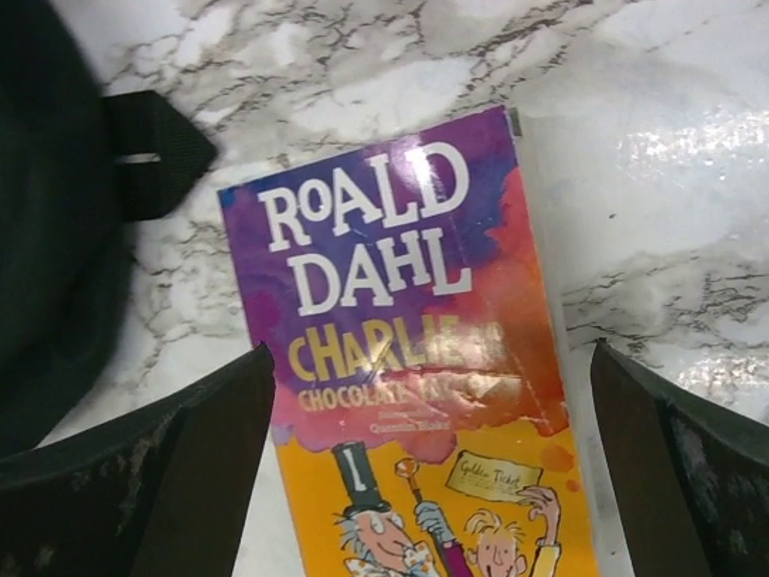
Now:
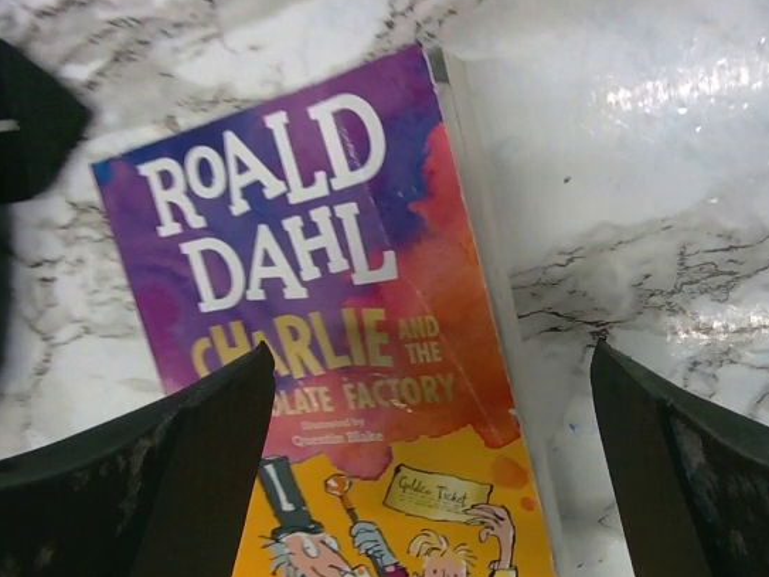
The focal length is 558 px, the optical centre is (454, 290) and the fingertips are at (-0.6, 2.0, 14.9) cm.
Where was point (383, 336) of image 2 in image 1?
[456, 339]
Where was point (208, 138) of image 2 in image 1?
[320, 173]
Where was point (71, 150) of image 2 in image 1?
[198, 180]
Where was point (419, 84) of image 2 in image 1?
[501, 136]
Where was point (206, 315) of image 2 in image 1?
[303, 318]
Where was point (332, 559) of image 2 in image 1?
[396, 535]
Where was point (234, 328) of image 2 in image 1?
[327, 329]
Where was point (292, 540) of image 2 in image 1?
[361, 518]
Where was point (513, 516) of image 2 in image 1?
[559, 497]
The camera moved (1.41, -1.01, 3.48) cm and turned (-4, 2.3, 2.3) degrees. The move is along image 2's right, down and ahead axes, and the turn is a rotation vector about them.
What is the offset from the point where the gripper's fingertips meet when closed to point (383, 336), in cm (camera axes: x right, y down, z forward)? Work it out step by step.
Same point in image 1: (456, 339)
Lens distortion: small
With the camera's turn undone = (456, 339) rotated by (4, -2.3, -2.3) degrees = (435, 300)
Parallax in x = 435 - 383 = 52 px
Pixels from centre = 435 - 454 = -19 px
Depth = (focal length * move right - pixels from centre * move ahead) / parallax = (558 * 1.41 - (-19) * 3.48) / 52 = (786.78 - (-66.12)) / 52 = 852.9 / 52 = 16.4 cm
Right of the camera = (x - centre x) * depth / focal length = (383 - 454) * 16.4 / 558 = -2.1 cm
Down from the camera = (y - centre y) * depth / focal length = (336 - 290) * 16.4 / 558 = 1.4 cm
From the fingertips = (right, down, depth) - fingertips = (-2.1, 1.4, 16.4) - (-0.6, 2.0, 14.9) = (-1.5, -0.6, 1.5) cm
Between the fingers? maybe
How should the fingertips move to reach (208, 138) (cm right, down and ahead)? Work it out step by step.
Same point in image 1: (320, 173)
Lens distortion: small
With the camera's turn undone = (320, 173) rotated by (4, -2.3, -2.3) degrees = (288, 136)
Parallax in x = 288 - 208 = 80 px
Pixels from centre = 288 - 454 = -166 px
Depth = (focal length * move right - pixels from centre * move ahead) / parallax = (558 * 1.41 - (-166) * 3.48) / 80 = (786.78 - (-577.68)) / 80 = 1364.46 / 80 = 17.1 cm
Right of the camera = (x - centre x) * depth / focal length = (208 - 454) * 17.1 / 558 = -7.5 cm
Down from the camera = (y - centre y) * depth / focal length = (138 - 290) * 17.1 / 558 = -4.7 cm
From the fingertips = (right, down, depth) - fingertips = (-7.5, -4.7, 17.1) - (-0.6, 2.0, 14.9) = (-6.9, -6.7, 2.2) cm
Between the fingers? no
